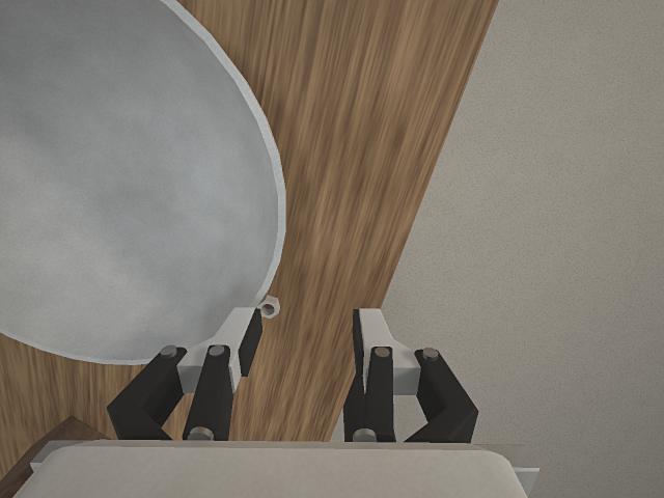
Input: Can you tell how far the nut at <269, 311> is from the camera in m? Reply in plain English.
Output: Its depth is about 0.209 m.
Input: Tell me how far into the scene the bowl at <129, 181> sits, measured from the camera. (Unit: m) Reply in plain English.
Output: Estimated at 0.172 m.
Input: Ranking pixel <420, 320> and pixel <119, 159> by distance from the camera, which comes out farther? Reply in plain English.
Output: Pixel <420, 320> is more distant.
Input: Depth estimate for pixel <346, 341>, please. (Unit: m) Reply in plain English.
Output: Somewhere near 0.224 m.
